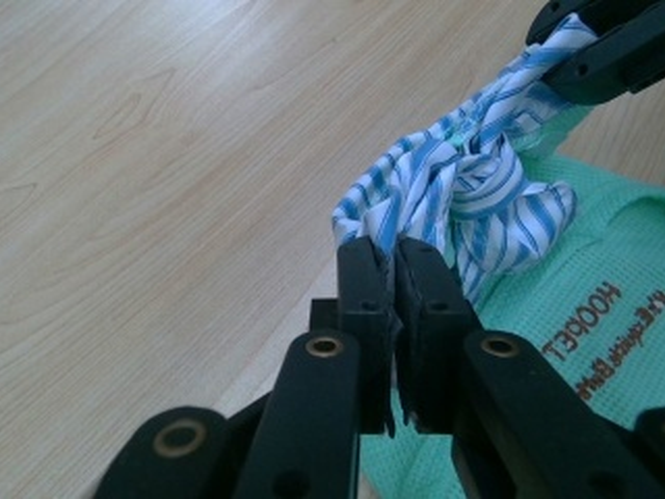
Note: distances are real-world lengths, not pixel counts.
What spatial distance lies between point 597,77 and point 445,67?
140 millimetres

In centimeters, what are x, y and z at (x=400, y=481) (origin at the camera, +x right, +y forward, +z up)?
(2.6, 16.9, -8.8)

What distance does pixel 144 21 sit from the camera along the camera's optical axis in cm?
28.1

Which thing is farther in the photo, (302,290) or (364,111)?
(364,111)

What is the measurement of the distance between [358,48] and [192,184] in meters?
0.12

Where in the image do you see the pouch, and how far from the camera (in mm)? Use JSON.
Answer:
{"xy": [655, 335], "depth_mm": 188}

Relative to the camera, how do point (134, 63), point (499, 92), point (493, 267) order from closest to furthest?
point (499, 92) → point (493, 267) → point (134, 63)

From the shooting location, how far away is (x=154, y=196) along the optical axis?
0.751 feet

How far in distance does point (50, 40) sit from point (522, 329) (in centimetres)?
31.5

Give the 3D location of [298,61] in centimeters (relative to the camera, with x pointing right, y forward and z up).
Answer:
(-2.0, 26.2, 10.9)

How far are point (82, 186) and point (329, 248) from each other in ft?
0.44

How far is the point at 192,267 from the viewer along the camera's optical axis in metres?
0.21

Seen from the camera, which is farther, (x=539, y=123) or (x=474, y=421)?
(x=539, y=123)

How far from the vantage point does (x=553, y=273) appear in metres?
0.20

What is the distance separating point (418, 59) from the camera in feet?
0.85

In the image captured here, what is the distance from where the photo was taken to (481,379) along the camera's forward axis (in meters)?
0.06

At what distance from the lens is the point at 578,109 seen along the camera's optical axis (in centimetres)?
14.3

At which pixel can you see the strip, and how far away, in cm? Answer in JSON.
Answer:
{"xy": [479, 192], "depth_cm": 11.0}

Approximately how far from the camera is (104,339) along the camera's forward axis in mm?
200
